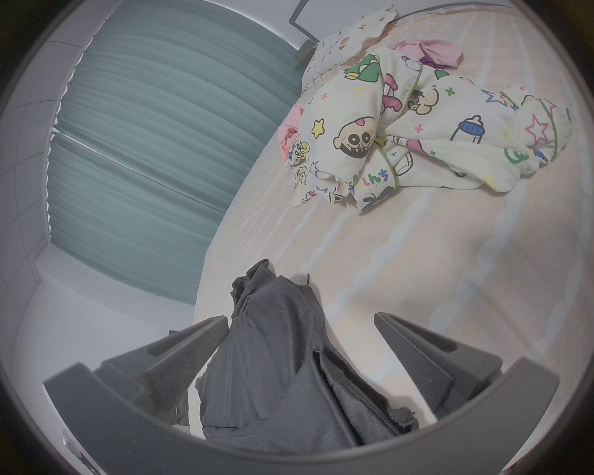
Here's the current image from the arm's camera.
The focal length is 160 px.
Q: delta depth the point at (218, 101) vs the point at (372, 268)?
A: 86.2 centimetres
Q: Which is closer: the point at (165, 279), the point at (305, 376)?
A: the point at (305, 376)
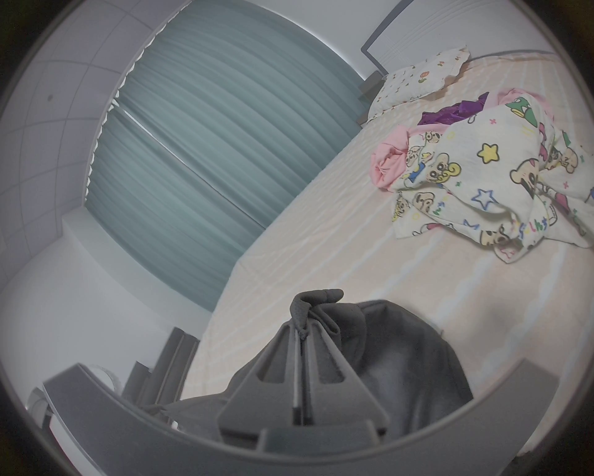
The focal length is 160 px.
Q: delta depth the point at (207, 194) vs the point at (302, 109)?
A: 25.9 centimetres
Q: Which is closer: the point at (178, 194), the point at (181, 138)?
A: the point at (181, 138)
